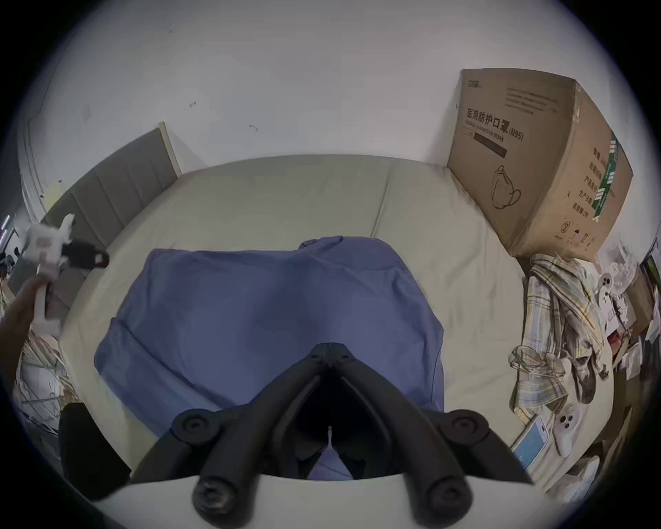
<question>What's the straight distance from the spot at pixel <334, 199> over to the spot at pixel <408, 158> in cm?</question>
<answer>54.2 cm</answer>
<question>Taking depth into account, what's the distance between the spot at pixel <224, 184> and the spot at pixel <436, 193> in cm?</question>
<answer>76.8 cm</answer>
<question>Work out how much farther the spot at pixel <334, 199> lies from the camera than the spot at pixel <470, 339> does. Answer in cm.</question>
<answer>26.6 cm</answer>
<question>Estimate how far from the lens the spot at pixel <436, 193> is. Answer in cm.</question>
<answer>54.6 cm</answer>
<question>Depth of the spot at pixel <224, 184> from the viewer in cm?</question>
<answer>65.5 cm</answer>
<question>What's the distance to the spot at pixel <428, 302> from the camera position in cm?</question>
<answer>29.7 cm</answer>
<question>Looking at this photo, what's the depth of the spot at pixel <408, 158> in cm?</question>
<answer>77.5 cm</answer>
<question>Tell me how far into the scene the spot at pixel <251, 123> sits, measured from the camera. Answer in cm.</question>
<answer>71.5 cm</answer>
